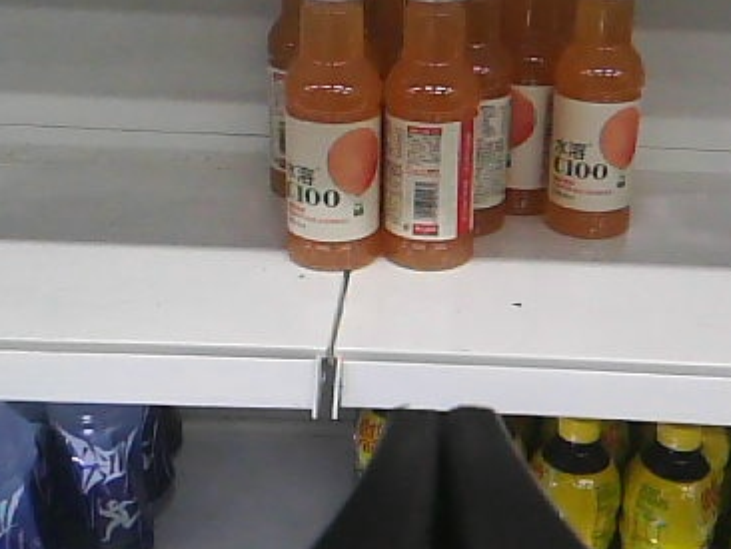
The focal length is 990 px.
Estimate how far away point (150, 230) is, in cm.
71.7
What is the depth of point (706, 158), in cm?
87.2
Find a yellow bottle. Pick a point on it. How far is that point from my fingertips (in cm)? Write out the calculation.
Where the fingertips would meet: at (435, 481), depth ~ 12.0 cm
Yellow bottle: at (666, 526), depth ~ 68.5 cm
Ahead = object depth - fingertip depth = 68.5 - 12.0 = 56.5 cm
Right of the fingertips ~ 16.0 cm
Down from the fingertips ~ 17.1 cm
Straight-line distance = sqrt(ahead**2 + right**2 + down**2) = sqrt(56.5**2 + 16.0**2 + 17.1**2) = 61.2 cm
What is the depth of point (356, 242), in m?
0.666
